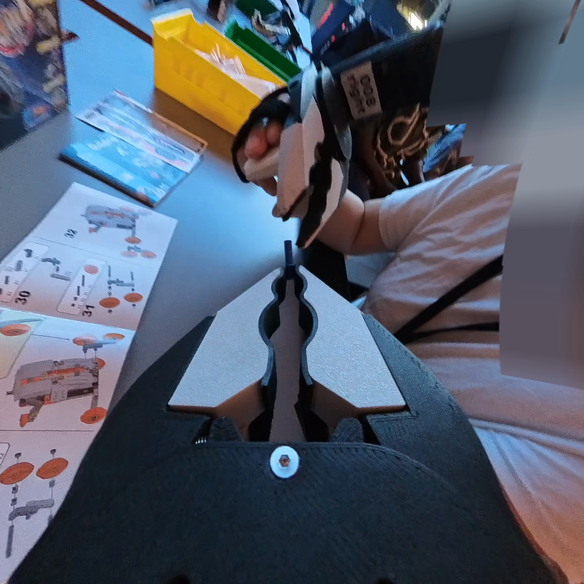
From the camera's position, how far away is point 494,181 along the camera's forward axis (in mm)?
314

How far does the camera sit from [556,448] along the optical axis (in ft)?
0.676

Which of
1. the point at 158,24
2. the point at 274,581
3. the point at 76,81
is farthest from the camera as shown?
the point at 158,24

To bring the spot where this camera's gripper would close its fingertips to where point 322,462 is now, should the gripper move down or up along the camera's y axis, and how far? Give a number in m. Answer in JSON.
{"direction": "down", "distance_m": 0.049}

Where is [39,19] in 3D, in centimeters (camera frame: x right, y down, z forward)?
(-27.7, -30.0, 26.9)

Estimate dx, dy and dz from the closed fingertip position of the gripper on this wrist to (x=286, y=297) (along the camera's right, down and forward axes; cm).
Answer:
(-0.8, 2.3, 24.7)

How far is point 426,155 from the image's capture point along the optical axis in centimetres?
135.5

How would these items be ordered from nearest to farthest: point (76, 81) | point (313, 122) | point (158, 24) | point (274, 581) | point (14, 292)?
point (274, 581), point (313, 122), point (14, 292), point (76, 81), point (158, 24)

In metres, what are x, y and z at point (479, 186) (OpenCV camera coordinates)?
(0.248, -0.139, 0.324)

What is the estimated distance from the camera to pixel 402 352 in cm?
8.0

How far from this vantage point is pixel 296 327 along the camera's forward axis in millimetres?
380

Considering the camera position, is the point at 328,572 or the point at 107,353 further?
the point at 107,353

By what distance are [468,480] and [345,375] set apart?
3.3 centimetres

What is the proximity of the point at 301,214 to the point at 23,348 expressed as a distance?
25.3 cm

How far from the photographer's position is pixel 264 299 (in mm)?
105

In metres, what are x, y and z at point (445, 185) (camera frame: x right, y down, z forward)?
(0.231, -0.161, 0.369)

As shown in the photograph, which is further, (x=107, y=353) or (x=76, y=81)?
(x=76, y=81)

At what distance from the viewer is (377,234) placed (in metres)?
0.446

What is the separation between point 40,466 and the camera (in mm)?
183

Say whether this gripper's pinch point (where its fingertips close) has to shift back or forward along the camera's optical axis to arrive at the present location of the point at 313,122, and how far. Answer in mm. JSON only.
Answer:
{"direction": "forward", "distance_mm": 25}

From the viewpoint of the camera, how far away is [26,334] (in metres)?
0.206

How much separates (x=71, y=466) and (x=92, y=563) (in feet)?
0.748

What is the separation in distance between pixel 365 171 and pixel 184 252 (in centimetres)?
122.5

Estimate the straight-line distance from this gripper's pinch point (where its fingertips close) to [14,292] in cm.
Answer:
26.4

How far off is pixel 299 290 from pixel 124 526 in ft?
0.316

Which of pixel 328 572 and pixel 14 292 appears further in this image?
pixel 14 292

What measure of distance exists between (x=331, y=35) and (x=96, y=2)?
189.9 centimetres
